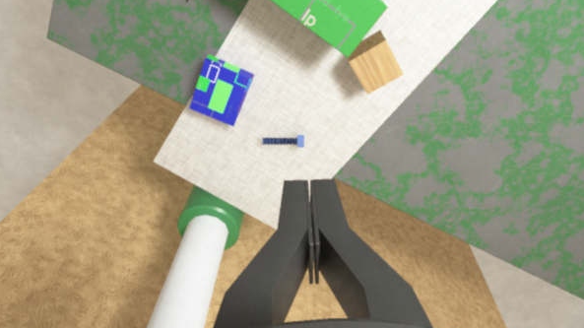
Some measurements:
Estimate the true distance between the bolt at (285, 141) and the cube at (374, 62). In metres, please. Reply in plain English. A straight line from the bolt at (285, 141) to the cube at (374, 62) would be 0.150 metres long.
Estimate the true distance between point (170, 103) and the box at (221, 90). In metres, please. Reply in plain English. A straight line from point (170, 103) to the box at (221, 90) would be 0.664 metres long.
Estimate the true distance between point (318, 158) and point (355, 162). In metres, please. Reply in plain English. A straight line from point (318, 158) to point (355, 162) would be 0.048 metres long.
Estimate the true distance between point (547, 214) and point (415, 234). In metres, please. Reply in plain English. A straight line from point (547, 214) to point (415, 234) would be 0.644 metres long.
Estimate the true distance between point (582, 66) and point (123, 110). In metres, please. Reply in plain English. A straight line from point (582, 66) to point (123, 110) would be 0.879 metres long.
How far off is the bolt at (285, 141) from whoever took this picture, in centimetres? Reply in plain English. From the viewpoint of this photo, the bolt at (285, 141) is 49.3 centimetres away.
